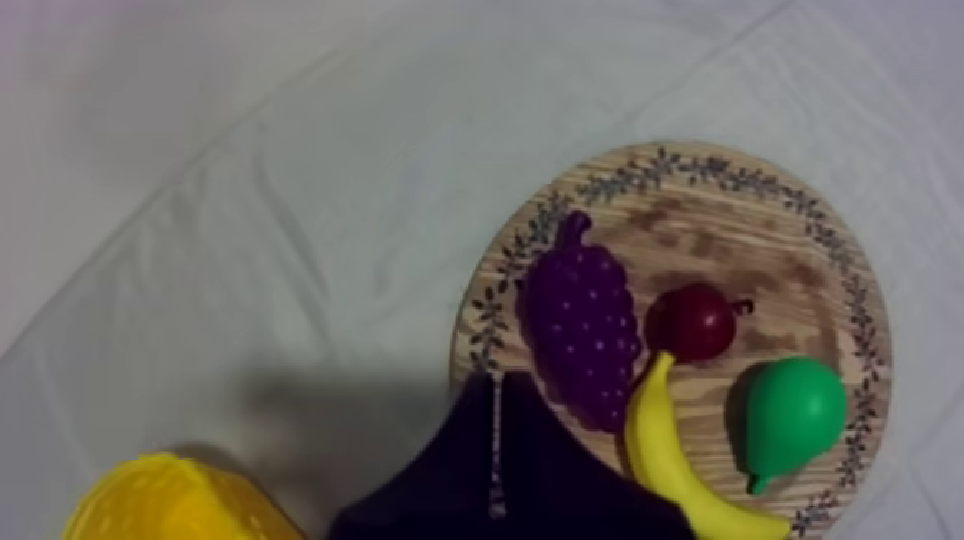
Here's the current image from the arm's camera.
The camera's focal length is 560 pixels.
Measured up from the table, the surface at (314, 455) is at 0.0 centimeters.
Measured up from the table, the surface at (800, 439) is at 5.5 centimeters.
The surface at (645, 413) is 2.9 centimeters above the table.
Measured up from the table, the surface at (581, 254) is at 4.9 centimeters.
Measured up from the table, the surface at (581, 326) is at 5.1 centimeters.
